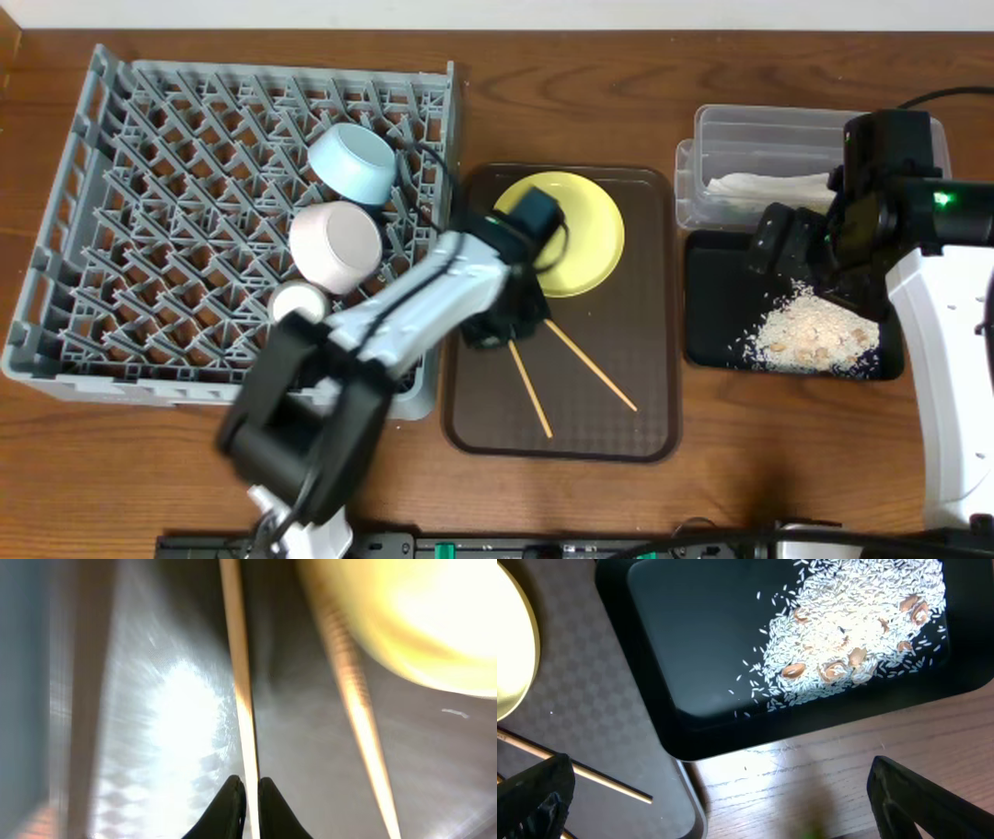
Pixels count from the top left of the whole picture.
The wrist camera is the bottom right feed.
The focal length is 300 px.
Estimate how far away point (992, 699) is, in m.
0.264
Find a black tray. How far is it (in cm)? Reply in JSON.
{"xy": [683, 646], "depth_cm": 27.4}
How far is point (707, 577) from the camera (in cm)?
25.7
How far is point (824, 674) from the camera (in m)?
0.268
